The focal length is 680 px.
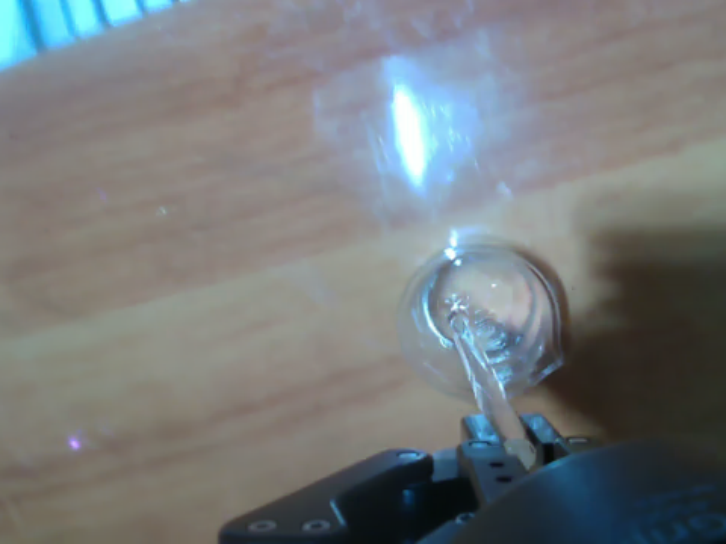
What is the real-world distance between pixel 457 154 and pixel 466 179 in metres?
0.014

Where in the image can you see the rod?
(481,370)

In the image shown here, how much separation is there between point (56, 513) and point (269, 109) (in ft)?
0.985

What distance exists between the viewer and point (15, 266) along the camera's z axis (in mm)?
442

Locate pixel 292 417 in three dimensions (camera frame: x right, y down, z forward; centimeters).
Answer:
(-4.3, 8.9, 42.1)

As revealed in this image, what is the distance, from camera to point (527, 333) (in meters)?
0.375

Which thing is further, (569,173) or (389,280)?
(389,280)

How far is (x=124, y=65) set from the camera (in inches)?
16.21

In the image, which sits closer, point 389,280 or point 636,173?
point 636,173

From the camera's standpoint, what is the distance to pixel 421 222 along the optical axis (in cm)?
38.9

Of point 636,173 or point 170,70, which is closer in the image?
point 636,173

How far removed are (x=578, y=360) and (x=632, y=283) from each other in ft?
0.172

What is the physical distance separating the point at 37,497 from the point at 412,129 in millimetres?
344

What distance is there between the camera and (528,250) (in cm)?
37.9

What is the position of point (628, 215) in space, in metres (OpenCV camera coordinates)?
(0.144, -0.031, 0.367)

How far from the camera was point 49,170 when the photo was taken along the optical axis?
429mm

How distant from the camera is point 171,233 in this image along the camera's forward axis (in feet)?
1.374

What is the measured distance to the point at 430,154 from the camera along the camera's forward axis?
38.3 cm
